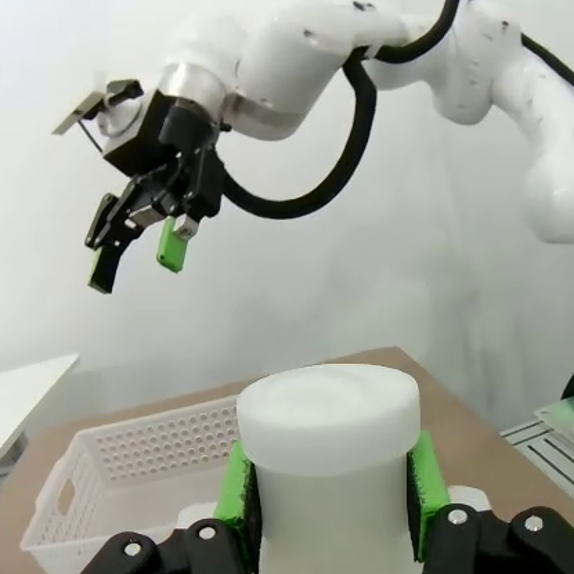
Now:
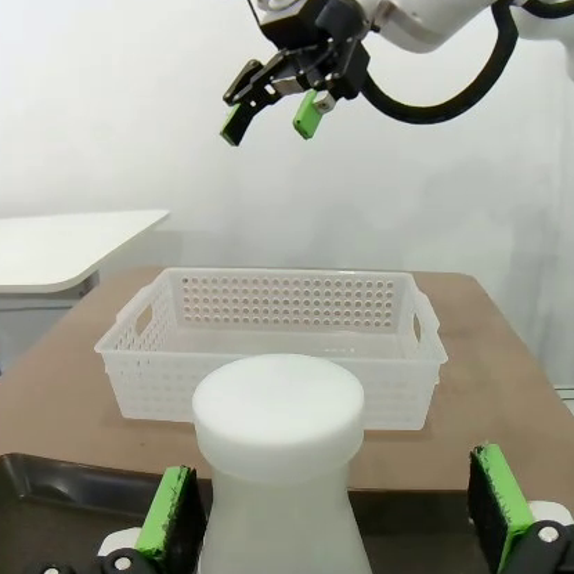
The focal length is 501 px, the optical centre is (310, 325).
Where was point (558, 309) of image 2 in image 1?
[492, 343]
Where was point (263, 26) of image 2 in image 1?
[107, 156]
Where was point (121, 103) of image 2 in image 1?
[8, 253]
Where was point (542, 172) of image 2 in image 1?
[439, 215]
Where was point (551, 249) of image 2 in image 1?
[468, 288]
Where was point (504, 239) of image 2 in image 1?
[419, 293]
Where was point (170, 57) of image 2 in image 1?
[46, 196]
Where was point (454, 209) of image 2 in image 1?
[362, 278]
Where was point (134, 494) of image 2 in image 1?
out of view
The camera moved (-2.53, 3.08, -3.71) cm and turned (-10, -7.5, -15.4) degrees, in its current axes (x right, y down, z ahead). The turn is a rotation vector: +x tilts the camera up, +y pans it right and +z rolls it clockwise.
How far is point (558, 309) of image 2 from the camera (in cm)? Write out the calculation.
In image 1: (492, 343)
Lens distortion: too large to triangulate
Depth ≈ 136.5 cm
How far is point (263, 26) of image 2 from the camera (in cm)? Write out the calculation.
In image 1: (107, 156)
Lens distortion: too large to triangulate
Depth ≈ 41.0 cm
